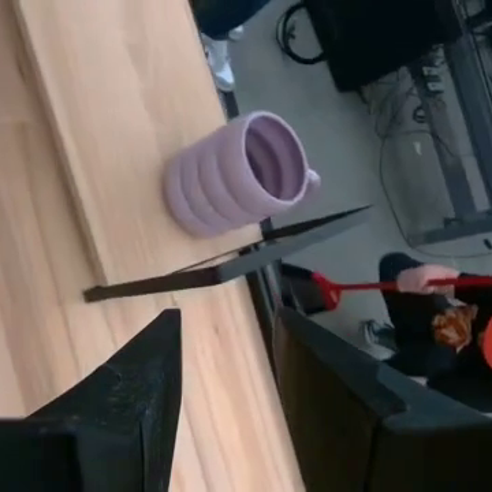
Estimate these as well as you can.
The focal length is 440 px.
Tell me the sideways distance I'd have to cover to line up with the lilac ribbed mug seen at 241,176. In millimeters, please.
Right: 27 mm

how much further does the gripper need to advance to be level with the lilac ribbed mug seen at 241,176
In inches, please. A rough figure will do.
9 in

